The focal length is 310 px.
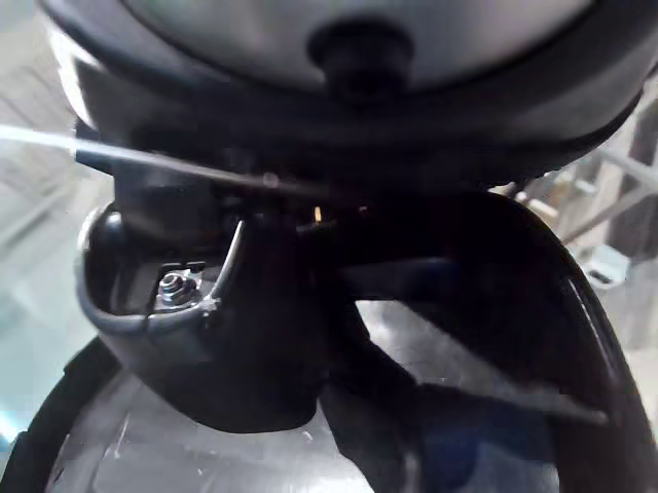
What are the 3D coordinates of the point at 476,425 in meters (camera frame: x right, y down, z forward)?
(0.029, 0.036, 0.064)

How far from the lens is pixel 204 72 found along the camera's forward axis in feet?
0.157

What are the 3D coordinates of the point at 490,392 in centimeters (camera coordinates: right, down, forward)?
(3.3, 3.0, 6.6)

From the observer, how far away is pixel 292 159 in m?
0.058

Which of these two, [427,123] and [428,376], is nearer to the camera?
[427,123]

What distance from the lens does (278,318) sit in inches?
2.50

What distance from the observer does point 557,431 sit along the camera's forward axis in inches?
2.35

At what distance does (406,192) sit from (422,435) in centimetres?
5.2

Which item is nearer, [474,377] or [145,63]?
[145,63]

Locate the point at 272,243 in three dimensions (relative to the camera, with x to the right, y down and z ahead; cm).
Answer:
(-1.3, -0.1, 6.3)

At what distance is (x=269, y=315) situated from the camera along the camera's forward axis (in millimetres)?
61

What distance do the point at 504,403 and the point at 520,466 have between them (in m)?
0.011

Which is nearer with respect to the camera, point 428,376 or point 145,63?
point 145,63

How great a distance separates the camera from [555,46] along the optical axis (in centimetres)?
4.6

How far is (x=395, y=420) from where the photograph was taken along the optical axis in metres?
0.069

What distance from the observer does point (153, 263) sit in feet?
0.204

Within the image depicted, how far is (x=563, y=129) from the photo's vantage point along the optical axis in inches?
2.25

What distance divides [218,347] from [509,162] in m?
0.065

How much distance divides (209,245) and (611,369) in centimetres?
8.4

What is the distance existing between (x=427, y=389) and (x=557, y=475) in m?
0.027
